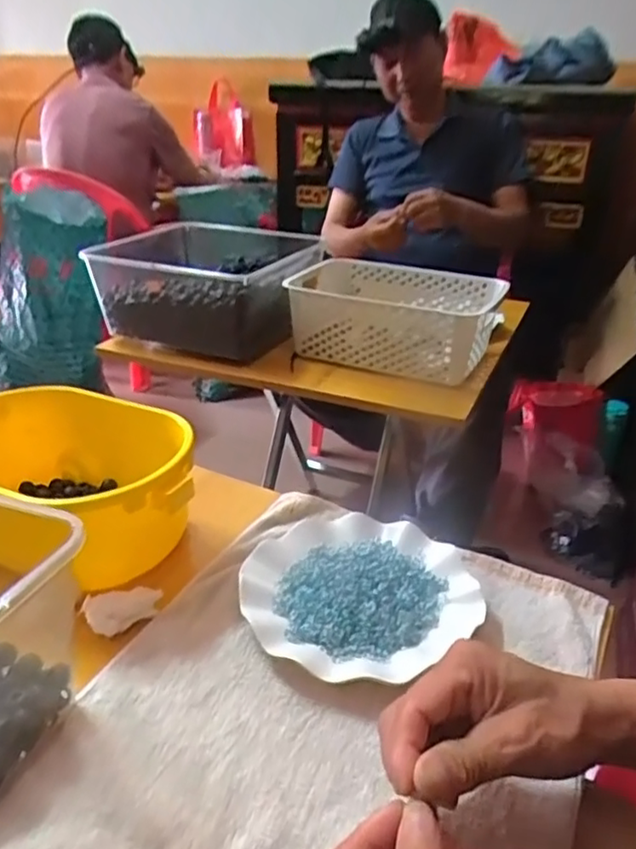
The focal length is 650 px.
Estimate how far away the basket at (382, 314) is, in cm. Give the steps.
Opposite edges: (285, 288), (503, 317)
Physical size ≈ 34.7 cm
Size in the image = sqrt((503 - 285)^2 + (317 - 288)^2) = 220 px
Distance = focal length * physical size / size in the image = 650 * 34.7 / 220 = 102.5 cm
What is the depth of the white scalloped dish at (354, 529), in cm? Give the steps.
Opposite edges: (238, 602), (486, 602)
Physical size ≈ 19.9 cm
Size in the image = 486 - 238 = 248 px
Distance = focal length * physical size / size in the image = 650 * 19.9 / 248 = 52.2 cm
